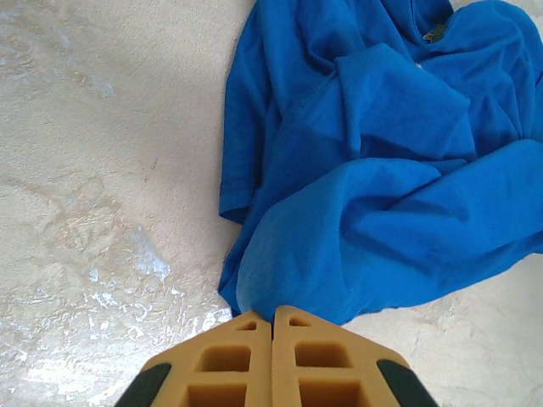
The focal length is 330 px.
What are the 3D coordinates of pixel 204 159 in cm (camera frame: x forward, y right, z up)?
(20.7, -4.0, 2.6)

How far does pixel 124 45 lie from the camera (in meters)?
0.183

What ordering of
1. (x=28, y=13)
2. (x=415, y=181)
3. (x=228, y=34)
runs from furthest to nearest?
(x=415, y=181) → (x=228, y=34) → (x=28, y=13)

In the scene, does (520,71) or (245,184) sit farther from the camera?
(520,71)

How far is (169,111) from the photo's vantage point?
0.196m

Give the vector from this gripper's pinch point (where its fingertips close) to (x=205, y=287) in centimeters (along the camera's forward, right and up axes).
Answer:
(11.6, -4.0, -2.1)

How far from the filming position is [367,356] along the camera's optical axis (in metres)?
0.064

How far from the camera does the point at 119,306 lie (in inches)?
7.31

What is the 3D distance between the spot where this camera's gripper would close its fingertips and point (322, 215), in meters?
0.047

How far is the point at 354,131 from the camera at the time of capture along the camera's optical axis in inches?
7.48

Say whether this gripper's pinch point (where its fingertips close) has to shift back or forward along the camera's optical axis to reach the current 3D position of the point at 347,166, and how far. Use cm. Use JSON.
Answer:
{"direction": "forward", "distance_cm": 8.0}

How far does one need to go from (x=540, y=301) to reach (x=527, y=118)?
0.777 ft

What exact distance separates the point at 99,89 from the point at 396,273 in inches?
8.55

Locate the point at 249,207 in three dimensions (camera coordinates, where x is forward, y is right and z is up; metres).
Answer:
(0.204, -0.011, -0.004)

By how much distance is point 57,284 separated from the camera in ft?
0.563

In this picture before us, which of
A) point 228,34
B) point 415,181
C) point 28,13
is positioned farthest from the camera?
point 415,181

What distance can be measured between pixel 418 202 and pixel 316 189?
0.121m

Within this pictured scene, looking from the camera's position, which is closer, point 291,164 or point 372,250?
point 291,164

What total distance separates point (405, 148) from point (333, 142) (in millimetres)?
83

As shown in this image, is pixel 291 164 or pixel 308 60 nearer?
pixel 291 164

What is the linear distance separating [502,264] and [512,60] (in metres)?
0.194

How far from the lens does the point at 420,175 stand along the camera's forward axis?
9.48 inches

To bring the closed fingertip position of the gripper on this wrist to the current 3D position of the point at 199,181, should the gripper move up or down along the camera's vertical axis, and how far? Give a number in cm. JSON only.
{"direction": "up", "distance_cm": 4.6}

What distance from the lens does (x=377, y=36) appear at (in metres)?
0.251

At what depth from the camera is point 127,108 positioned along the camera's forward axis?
7.30 inches

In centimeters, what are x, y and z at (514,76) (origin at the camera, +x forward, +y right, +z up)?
(32.5, 24.5, 12.4)

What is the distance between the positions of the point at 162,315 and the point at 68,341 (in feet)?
0.162
